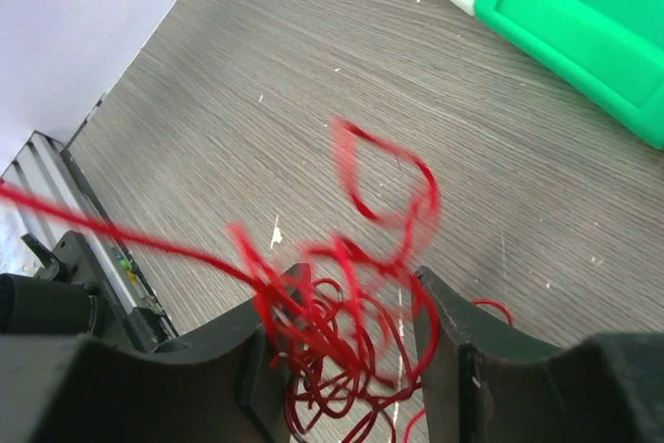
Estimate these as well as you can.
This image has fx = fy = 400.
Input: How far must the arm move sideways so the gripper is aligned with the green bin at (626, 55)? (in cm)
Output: Right by 10.7 centimeters.
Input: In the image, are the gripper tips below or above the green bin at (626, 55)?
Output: Below.
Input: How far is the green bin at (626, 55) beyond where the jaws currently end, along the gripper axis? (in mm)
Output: Approx. 71 millimeters.
